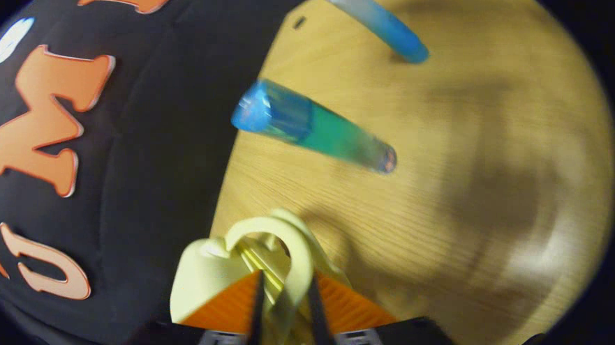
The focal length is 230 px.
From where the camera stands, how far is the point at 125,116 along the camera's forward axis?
263 mm

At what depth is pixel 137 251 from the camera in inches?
11.93

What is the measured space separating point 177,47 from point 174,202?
33.0cm

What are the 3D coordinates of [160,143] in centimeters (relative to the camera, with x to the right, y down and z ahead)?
(-24.7, -5.8, 31.5)

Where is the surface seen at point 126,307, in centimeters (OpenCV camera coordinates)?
(-38.9, 34.3, 27.9)

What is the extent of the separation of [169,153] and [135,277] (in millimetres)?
297

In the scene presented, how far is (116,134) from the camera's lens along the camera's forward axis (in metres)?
0.26

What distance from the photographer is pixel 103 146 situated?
243 millimetres

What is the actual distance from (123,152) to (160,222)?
0.16m

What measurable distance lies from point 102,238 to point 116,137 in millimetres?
207

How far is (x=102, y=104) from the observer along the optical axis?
0.23m

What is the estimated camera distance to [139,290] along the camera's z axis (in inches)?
11.99

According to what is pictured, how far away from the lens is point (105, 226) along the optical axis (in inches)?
10.15

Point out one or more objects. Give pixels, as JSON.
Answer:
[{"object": "small pale yellow suitcase", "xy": [200, 270]}, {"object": "wooden table", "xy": [501, 130]}, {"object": "blue-green bottle", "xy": [319, 133]}]

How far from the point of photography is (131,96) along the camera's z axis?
26.3cm
